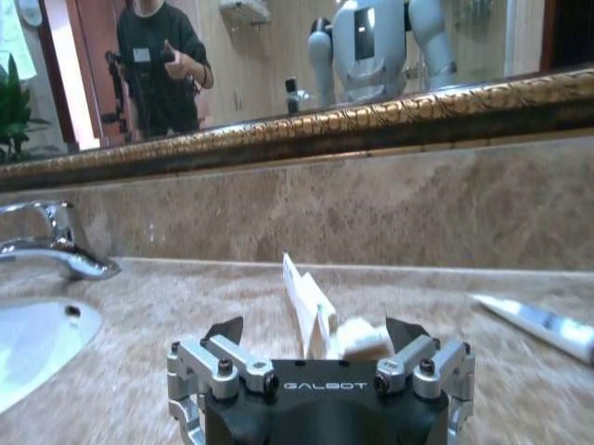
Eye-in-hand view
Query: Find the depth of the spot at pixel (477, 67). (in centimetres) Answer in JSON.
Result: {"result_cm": 194.4}
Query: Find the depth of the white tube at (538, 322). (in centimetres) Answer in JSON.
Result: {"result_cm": 27.5}
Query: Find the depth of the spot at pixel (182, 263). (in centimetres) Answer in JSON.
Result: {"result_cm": 57.0}
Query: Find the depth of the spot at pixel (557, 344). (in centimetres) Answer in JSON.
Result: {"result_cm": 26.1}
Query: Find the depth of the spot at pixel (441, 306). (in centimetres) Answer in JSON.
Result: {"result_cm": 34.5}
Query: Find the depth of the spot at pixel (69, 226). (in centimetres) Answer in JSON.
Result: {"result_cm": 55.9}
